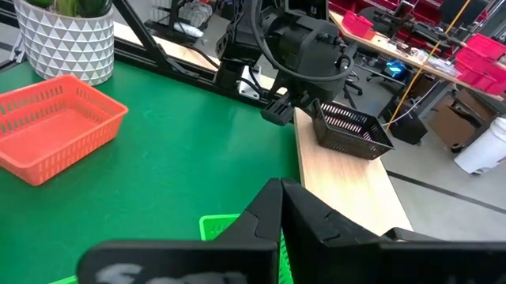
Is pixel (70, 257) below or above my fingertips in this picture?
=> below
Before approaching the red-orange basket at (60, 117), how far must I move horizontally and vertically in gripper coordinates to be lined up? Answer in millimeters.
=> 303 mm to the left and 42 mm down
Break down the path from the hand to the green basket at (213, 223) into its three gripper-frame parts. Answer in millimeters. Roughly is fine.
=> 58 mm to the left, 134 mm down and 149 mm forward
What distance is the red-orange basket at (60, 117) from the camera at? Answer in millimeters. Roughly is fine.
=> approx. 383 mm
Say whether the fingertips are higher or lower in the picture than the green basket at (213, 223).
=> higher
